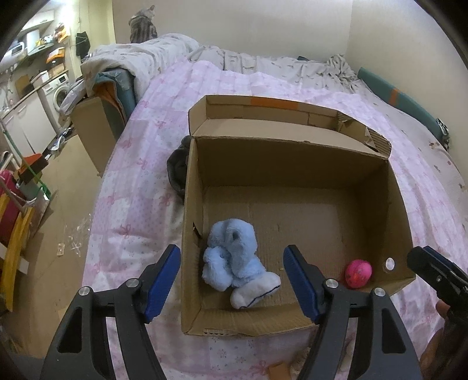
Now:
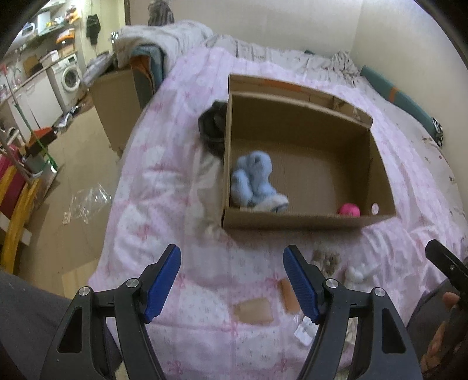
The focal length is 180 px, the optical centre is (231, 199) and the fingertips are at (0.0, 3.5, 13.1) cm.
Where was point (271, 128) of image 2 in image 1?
[259, 172]
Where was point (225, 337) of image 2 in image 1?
out of view
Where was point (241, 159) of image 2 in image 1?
[217, 226]
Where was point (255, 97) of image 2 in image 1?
[230, 136]
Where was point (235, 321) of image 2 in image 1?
out of view
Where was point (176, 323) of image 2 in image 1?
out of view
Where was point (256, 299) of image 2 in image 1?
out of view
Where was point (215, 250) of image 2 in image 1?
[190, 339]
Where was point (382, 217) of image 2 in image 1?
[399, 279]
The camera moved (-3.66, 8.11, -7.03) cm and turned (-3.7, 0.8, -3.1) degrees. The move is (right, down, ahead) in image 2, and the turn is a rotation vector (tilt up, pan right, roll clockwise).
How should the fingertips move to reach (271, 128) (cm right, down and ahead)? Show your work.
Match in image 1: (259, 172)
Lens distortion: too large to triangulate
Depth: about 30.4 cm
Right of the camera: about 7.2 cm
Down from the camera: about -12.9 cm
Offset = (right, down, depth) - fingertips = (7.2, -12.9, 30.4) - (0.0, 3.5, 13.1) = (7.2, -16.4, 17.3) cm
If I closed now, would that point be between the fingertips? no
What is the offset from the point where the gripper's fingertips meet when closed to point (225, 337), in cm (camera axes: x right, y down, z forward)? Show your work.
Match in image 1: out of view, so can't triangulate
Depth: about 16.6 cm
Right of the camera: about -0.8 cm
Down from the camera: about 16.2 cm
Offset = (right, down, depth) - fingertips = (-0.8, 16.2, 16.6) - (0.0, 3.5, 13.1) = (-0.8, 12.7, 3.5) cm
If I closed now, would that point be between the fingertips? no
